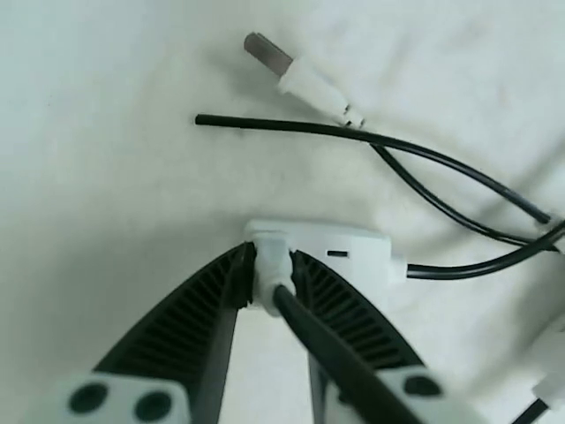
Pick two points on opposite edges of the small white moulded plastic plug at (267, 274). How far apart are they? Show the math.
Real span ≈ 1.2 cm
Edge pixels: (254, 274), (291, 274)
Span in pixels = 291 - 254 = 37 px
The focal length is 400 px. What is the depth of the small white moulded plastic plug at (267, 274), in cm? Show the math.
Distance = focal length * real span / span in pixels = 400 * 1.2 / 37 = 13.0 cm
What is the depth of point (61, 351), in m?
0.16
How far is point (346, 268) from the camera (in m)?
0.16
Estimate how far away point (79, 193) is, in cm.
15.8
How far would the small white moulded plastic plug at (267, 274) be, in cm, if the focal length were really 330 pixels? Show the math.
Distance = focal length * real span / span in pixels = 330 * 1.2 / 37 = 10.7 cm
